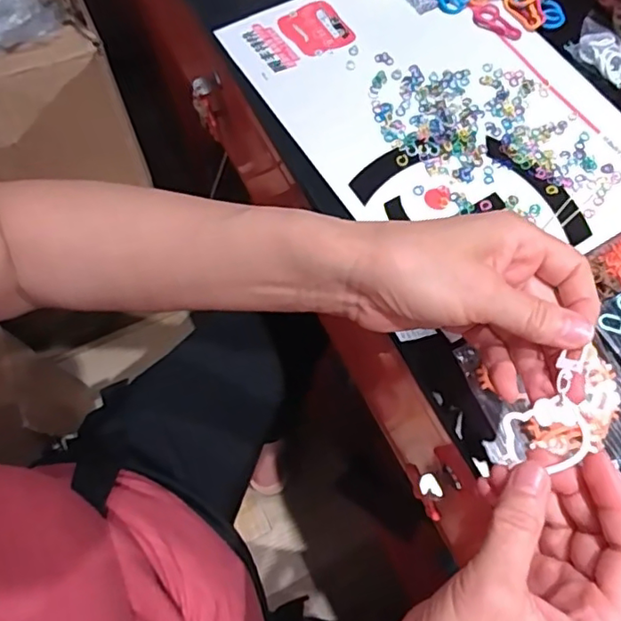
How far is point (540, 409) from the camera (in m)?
0.27
